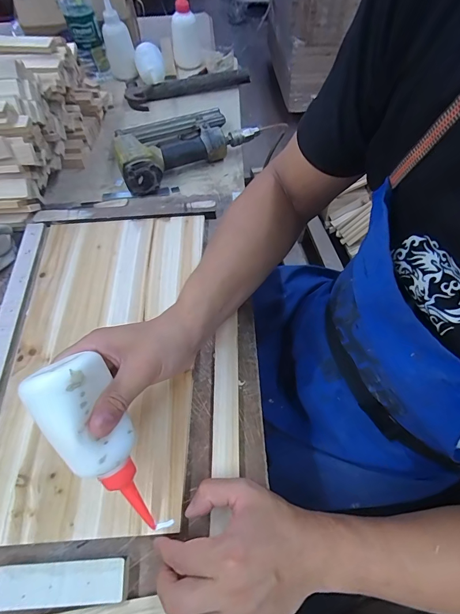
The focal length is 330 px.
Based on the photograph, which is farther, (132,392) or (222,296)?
(222,296)

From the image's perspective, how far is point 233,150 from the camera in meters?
0.656

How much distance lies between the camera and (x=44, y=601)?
26.5 centimetres

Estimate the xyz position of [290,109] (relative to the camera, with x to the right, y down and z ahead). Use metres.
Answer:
(0.345, -1.101, 1.945)

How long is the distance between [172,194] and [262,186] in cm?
24.4

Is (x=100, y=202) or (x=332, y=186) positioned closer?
(x=332, y=186)

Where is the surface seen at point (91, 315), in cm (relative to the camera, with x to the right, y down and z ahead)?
(-17.9, 1.3, 44.0)

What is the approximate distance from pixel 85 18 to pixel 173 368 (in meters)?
0.824

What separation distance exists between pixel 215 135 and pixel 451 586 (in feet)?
2.208

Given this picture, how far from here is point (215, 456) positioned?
32.9 centimetres

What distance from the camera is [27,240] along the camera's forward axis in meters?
0.519

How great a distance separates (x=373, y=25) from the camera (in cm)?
25.8

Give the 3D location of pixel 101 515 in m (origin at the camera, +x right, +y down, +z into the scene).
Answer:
(-0.122, 0.199, 0.305)

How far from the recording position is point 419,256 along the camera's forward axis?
27.1 centimetres

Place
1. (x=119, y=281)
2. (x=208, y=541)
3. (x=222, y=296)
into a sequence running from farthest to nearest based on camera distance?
(x=119, y=281) > (x=222, y=296) > (x=208, y=541)

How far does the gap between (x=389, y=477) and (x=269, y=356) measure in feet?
0.748

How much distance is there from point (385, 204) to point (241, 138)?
44.0 centimetres

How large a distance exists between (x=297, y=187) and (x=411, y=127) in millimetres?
155

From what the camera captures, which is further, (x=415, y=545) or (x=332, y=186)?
(x=332, y=186)

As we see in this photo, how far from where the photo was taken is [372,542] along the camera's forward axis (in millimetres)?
255

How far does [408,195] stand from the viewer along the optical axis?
267 millimetres

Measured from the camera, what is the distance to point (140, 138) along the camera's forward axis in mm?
645

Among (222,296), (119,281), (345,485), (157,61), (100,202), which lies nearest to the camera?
(222,296)
